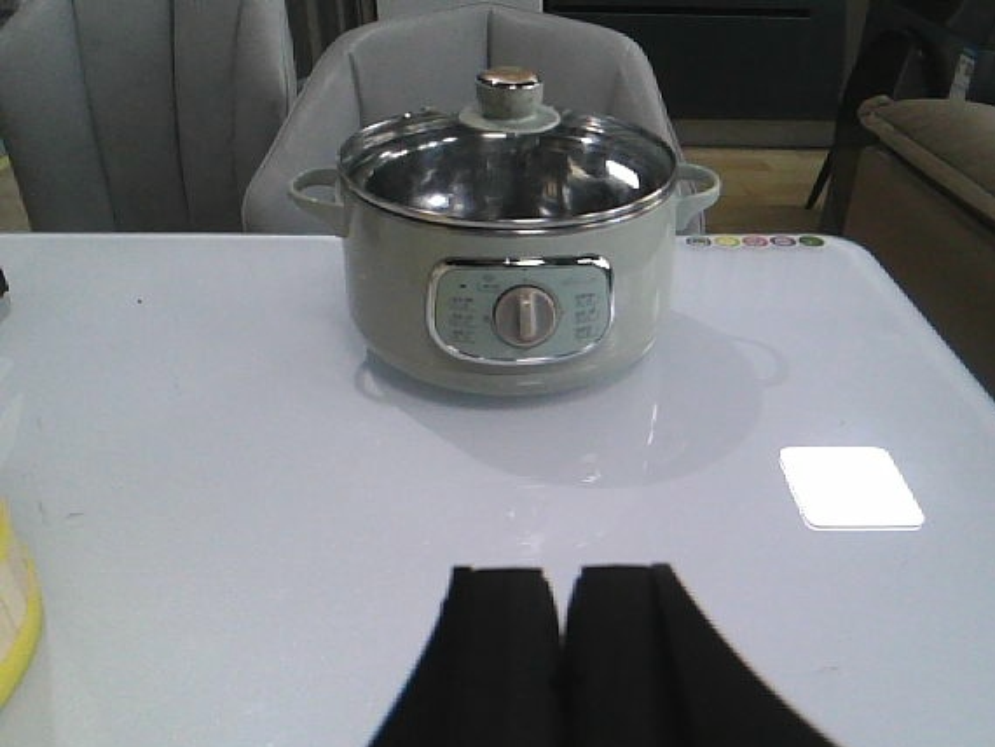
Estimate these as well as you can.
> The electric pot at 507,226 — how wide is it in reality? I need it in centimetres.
About 25.1 cm
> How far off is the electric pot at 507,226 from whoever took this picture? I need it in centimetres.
About 51.7 cm
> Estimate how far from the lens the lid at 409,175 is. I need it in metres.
About 0.577 m
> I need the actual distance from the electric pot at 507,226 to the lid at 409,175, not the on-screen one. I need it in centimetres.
About 10.2 cm
